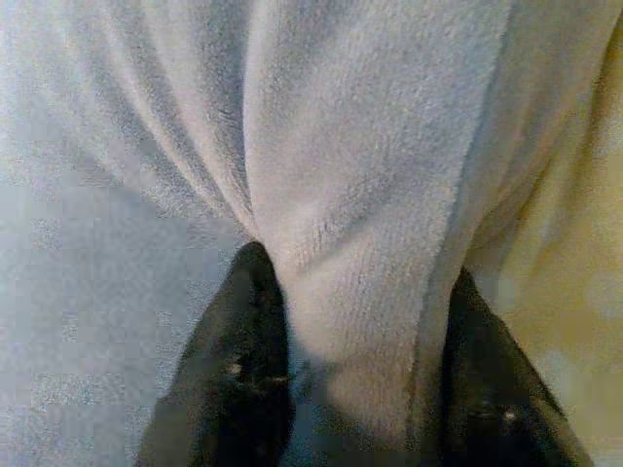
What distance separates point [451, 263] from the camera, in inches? I'd say 2.4 in.
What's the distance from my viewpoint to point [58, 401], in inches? The depth is 3.4 in.
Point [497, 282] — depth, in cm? Somewhere near 10.6 cm.
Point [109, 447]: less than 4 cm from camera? nope
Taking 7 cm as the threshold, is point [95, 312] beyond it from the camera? yep
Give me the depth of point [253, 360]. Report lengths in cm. The depth is 6.5 cm.
